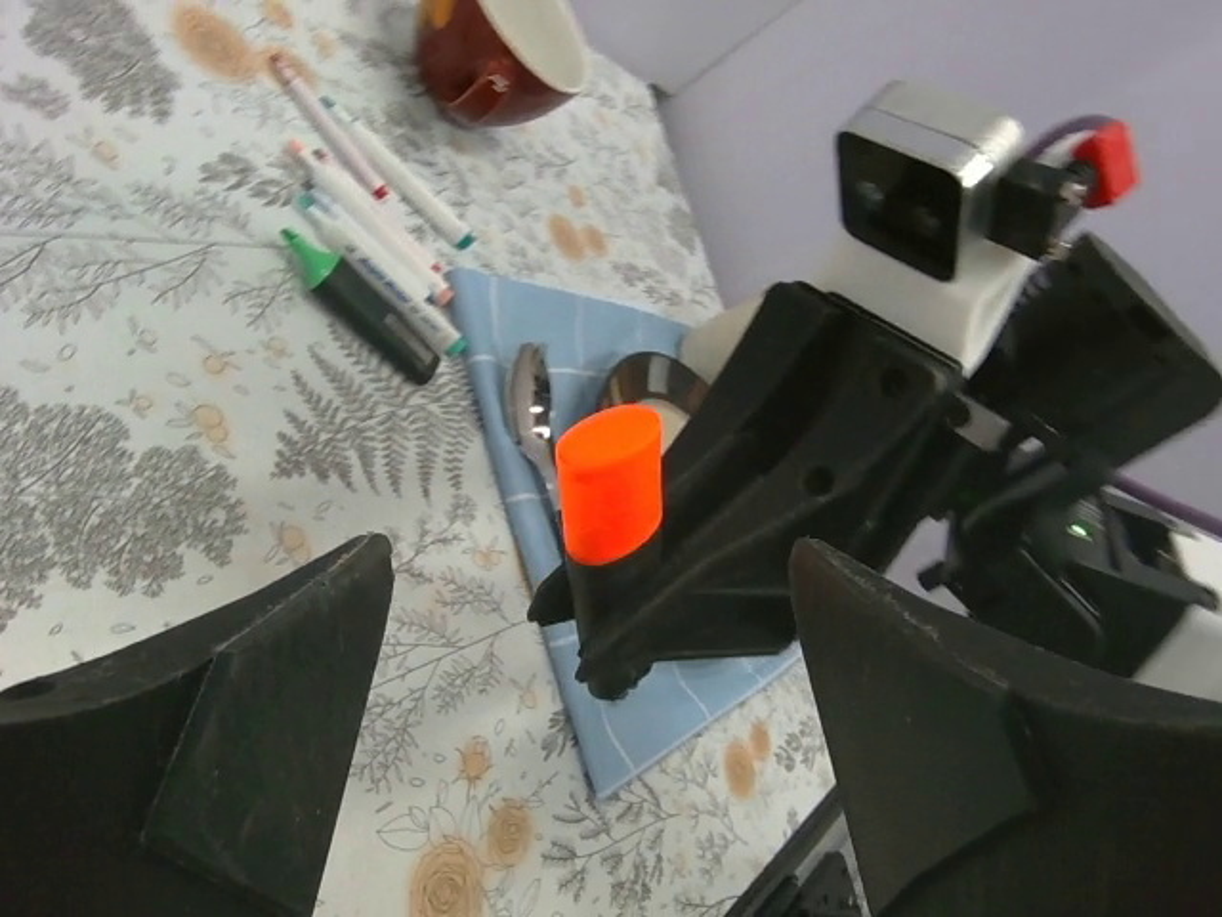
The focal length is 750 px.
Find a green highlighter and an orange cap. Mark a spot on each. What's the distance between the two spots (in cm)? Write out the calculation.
Green highlighter: at (337, 285), depth ≈ 35.8 cm
Orange cap: at (608, 459), depth ≈ 15.8 cm
Gap across the image ≈ 15.2 cm
Depth gap = 35.8 − 15.8 = 20.0 cm
Straight-line distance = √(gap across the image² + depth gap²) = √(15.2² + 20.0²) = 25.1 cm
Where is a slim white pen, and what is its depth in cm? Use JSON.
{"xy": [316, 113], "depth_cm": 39.6}
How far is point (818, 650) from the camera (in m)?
0.13
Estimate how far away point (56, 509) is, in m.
0.25
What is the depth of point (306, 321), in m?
0.35
